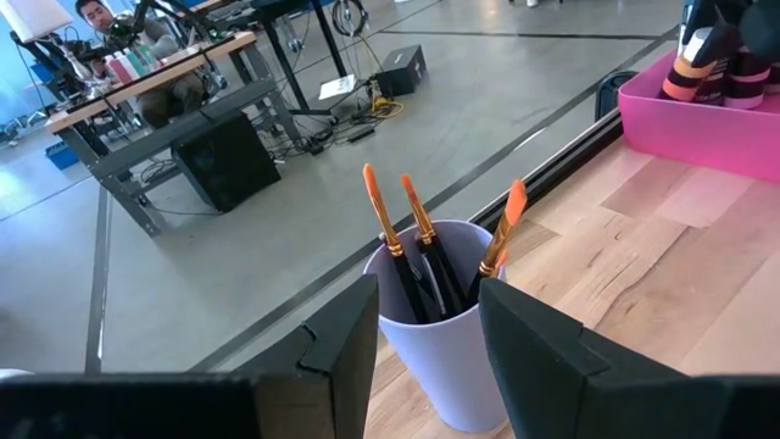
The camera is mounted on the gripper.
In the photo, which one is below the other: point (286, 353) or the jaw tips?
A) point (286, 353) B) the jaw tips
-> A
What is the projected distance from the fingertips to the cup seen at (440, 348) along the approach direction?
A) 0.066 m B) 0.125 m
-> A
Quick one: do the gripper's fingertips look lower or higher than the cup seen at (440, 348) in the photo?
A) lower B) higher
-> B
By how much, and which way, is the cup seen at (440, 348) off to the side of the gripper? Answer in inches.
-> Right by 0.5 in
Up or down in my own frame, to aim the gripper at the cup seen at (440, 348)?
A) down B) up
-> A
